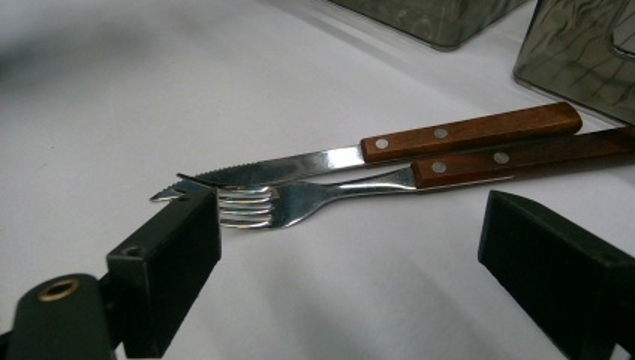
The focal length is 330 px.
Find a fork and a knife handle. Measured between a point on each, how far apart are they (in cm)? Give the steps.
Fork: pixel (267, 206), depth ≈ 14.9 cm
Knife handle: pixel (551, 119), depth ≈ 14.2 cm
Offset across the image ≈ 13.2 cm
Depth offset = 14.9 − 14.2 = 0.7 cm
Total distance = √(offset across the image² + depth offset²) = √(13.2² + 0.7²) = 13.2 cm
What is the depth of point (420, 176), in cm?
13.9
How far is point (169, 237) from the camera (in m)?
0.067
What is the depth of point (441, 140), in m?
0.146
